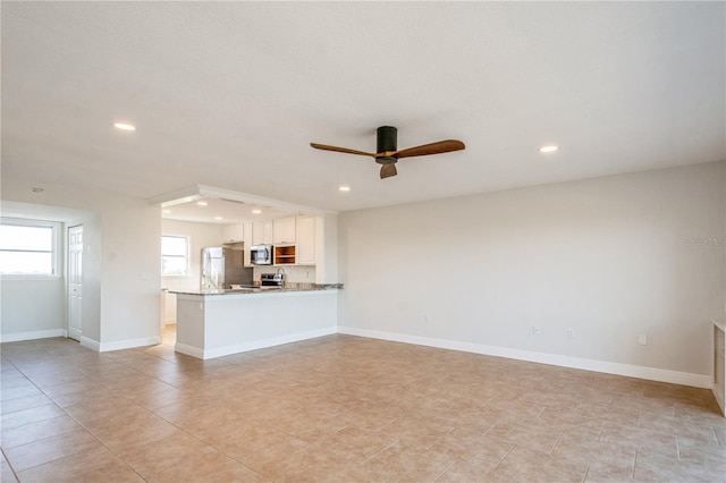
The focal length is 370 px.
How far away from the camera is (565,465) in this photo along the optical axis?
8.02 feet

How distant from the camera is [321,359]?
5188mm

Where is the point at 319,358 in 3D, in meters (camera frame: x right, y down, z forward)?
(-0.61, 1.65, 5.25)

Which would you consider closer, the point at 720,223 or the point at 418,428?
the point at 418,428

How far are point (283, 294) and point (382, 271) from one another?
1.81 m

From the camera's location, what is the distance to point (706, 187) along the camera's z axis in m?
4.11

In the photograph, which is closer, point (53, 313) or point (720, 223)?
point (720, 223)

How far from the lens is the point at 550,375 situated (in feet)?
14.6

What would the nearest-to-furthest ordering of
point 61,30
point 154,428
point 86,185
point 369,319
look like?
point 61,30 < point 154,428 < point 86,185 < point 369,319

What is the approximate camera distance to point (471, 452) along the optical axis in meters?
2.61

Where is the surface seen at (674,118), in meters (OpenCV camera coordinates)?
(2.41, -0.95, 2.90)

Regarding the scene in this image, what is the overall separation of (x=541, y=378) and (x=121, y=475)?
4.11 metres

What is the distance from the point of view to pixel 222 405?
3451 mm

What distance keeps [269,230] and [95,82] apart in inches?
230

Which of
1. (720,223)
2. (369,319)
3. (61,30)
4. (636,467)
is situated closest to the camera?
(61,30)

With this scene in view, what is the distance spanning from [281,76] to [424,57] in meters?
0.86

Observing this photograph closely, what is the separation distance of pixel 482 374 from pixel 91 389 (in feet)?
14.1

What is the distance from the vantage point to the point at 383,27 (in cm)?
182

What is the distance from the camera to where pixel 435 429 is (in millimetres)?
2994

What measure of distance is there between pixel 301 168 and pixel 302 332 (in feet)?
11.2

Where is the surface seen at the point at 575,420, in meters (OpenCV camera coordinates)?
(1.80, 1.51, 3.16)

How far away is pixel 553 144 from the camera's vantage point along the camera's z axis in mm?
3520

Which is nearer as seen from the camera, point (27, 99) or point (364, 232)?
point (27, 99)
